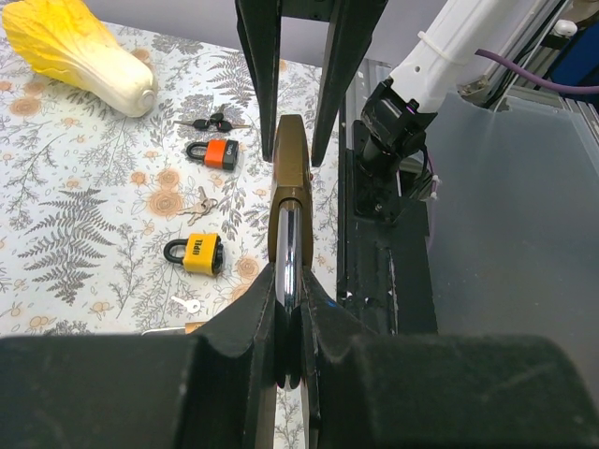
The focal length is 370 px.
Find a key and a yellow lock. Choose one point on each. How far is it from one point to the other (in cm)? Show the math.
Key: pixel (192, 306), depth ≈ 41.8 cm
Yellow lock: pixel (204, 252), depth ≈ 42.5 cm
Difference across the image ≈ 6.3 cm
Depth difference = 42.5 − 41.8 = 0.7 cm
Straight-line distance = √(difference across the image² + depth difference²) = √(6.3² + 0.7²) = 6.3 cm
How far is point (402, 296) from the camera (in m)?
0.47
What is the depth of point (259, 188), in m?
0.53
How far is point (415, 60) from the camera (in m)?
0.43
